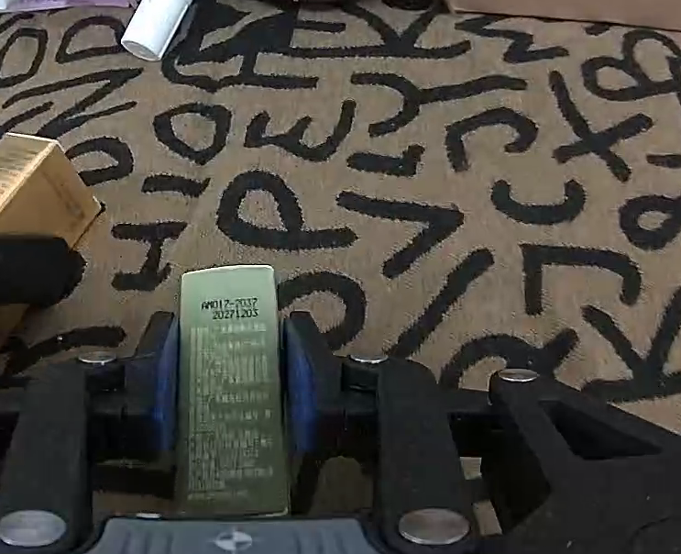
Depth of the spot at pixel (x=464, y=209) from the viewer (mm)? about 190 millimetres
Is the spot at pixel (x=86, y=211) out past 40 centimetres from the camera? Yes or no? no
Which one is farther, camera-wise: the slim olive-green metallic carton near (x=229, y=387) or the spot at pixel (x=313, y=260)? the spot at pixel (x=313, y=260)
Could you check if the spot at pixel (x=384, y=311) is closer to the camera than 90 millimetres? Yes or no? no
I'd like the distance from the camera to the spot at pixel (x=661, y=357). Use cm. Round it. about 16 centimetres
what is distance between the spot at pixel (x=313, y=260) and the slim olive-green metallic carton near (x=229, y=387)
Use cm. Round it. about 7 centimetres
